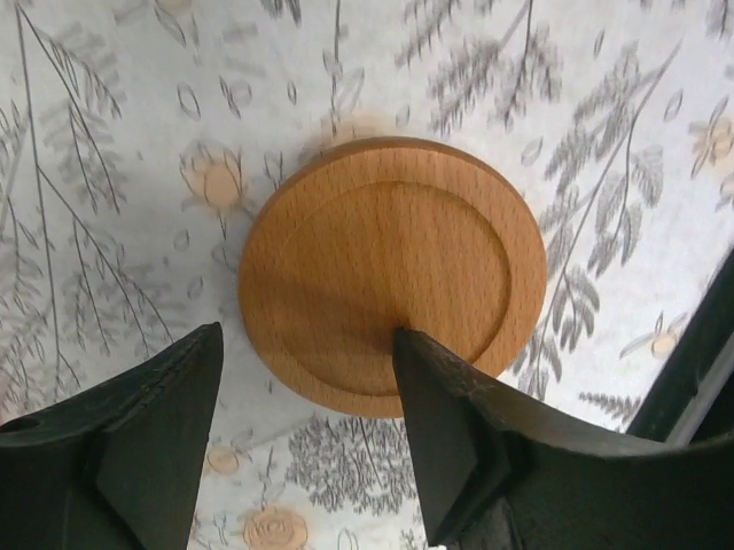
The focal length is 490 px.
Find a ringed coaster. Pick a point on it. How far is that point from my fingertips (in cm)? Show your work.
Where the fingertips would meet: at (308, 342), depth ~ 14.9 cm
Ringed coaster: at (396, 241), depth ~ 13.5 cm
Forward = object depth - fingertip depth = 13.5 - 14.9 = -1.4 cm
Right of the fingertips ~ 2.4 cm
Down from the fingertips ~ -2.9 cm
Distance = sqrt(forward**2 + right**2 + down**2) = sqrt((-1.4)**2 + 2.4**2 + (-2.9)**2) = 4.0 cm
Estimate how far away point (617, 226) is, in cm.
14.2
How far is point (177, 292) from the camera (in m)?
0.153
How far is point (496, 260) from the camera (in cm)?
13.7
